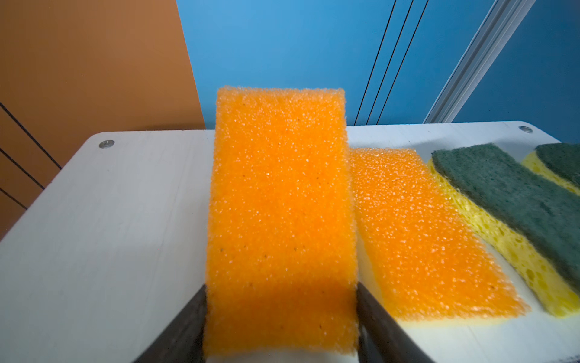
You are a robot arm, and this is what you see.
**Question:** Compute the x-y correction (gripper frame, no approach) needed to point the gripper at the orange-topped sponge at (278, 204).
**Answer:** 0.1 cm to the left; 3.7 cm up

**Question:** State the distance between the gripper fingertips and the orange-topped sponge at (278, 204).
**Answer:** 4.0 cm

